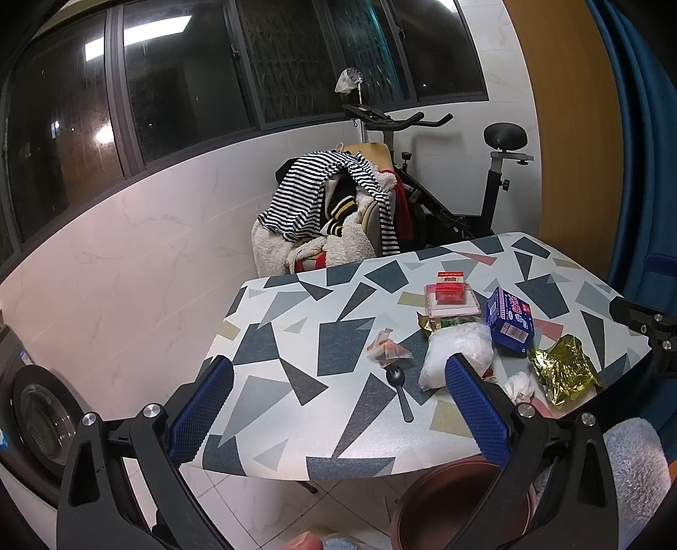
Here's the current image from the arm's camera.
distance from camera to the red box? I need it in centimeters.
About 45.2cm.
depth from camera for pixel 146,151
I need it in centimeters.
Close to 87.3cm.
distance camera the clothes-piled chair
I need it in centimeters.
It's 98.2cm away.
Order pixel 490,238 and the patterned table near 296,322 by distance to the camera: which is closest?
the patterned table near 296,322
